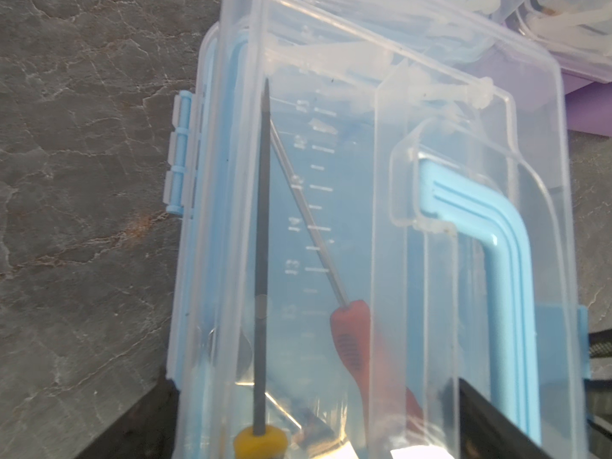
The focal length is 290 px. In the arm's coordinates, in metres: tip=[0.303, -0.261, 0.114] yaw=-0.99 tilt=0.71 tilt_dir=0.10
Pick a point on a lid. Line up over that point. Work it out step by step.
Lid: pixel (598, 24)
Spot straight below the gripper: (246, 339)
Gap right in the image: about 0.223 m
Gap up in the image: about 0.201 m
Image right, in the arm's axes = (cos(yaw), sin(yaw)) = (cos(-0.99), sin(-0.99)) = (0.549, -0.836)
Image up, in the arm's axes = (-sin(yaw), cos(yaw)) = (0.836, 0.549)
Move = gap right * image right + gap up * image up = 0.223 * (0.549, -0.836) + 0.201 * (0.836, 0.549) = (0.290, -0.076) m
Target = tip + move = (0.303, -0.261) + (0.290, -0.076) = (0.593, -0.337) m
Distance to move = sqrt(0.290^2 + (-0.076)^2) = 0.300 m
Already lined up (within 0.02 m)? 0.300 >= 0.02, so no
